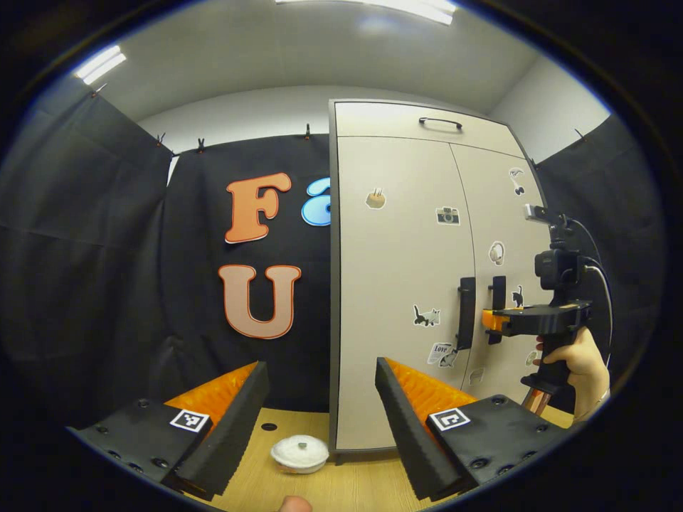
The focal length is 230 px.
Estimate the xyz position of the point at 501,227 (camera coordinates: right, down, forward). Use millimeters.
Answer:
(339, -67, 388)

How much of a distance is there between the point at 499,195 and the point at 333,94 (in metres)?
1.504

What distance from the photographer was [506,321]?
297 millimetres

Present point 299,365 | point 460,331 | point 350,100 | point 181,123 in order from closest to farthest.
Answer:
point 460,331
point 350,100
point 299,365
point 181,123

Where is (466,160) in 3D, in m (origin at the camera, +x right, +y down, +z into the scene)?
(0.291, -0.246, 0.421)

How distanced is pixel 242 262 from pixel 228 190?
36.3cm

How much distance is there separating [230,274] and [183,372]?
21.82 inches

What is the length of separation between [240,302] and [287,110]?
136.4cm

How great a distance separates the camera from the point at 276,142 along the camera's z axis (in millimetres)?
936

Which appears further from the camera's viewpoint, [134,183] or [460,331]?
[134,183]

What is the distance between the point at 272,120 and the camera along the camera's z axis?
117.0cm

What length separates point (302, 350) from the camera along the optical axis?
79.8 cm

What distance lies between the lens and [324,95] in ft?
4.073

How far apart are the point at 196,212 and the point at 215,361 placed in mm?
744

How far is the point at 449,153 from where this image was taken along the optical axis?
0.428 meters

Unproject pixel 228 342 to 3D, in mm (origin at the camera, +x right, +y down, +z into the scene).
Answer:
(-453, 404, 784)

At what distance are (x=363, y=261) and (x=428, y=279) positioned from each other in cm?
12.5

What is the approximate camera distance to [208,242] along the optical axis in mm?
830

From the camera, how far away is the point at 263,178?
2.813 ft

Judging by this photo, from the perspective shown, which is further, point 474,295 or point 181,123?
point 181,123

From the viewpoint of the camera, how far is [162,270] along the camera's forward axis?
718 mm

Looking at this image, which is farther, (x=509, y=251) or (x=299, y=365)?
(x=299, y=365)

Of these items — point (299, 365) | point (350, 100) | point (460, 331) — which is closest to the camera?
point (460, 331)
